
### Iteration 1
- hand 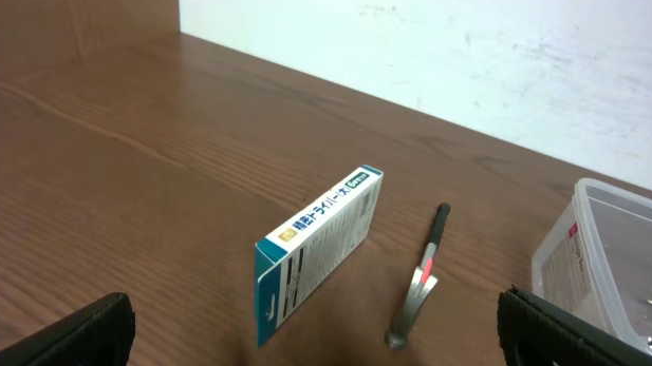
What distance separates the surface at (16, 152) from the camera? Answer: 34.3 centimeters.
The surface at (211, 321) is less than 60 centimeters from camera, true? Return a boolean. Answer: True
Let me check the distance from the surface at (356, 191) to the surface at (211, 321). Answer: 14.3 centimeters.
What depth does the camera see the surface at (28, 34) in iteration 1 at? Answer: 45.1 centimeters.
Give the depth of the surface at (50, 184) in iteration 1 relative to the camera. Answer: 31.9 centimeters.

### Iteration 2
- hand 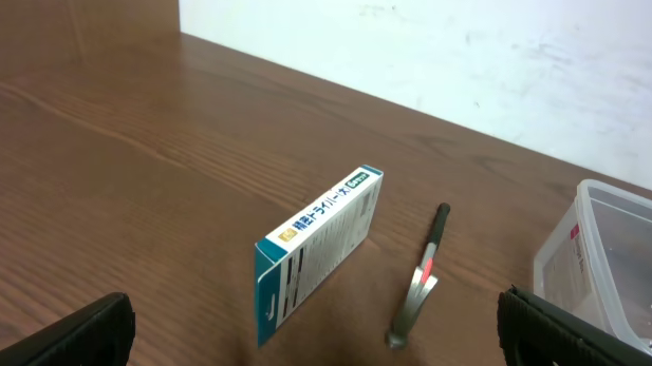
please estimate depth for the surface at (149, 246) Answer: 28.5 centimeters.
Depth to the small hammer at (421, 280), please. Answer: 26.2 centimeters.
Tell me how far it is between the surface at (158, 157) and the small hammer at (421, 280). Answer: 29.9 centimeters.
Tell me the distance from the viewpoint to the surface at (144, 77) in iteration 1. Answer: 51.5 centimeters.
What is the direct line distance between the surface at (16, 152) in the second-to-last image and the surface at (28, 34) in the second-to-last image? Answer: 21.3 centimeters.
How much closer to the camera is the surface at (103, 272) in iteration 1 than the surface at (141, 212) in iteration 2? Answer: 5.3 centimeters.
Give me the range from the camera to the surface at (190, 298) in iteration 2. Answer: 25.6 centimeters.
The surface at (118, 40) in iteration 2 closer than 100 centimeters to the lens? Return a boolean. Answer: True
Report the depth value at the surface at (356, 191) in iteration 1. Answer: 26.6 centimeters.
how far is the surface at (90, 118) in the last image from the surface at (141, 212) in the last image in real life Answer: 18.5 centimeters.
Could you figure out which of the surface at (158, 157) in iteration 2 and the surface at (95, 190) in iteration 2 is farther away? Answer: The surface at (158, 157) in iteration 2.
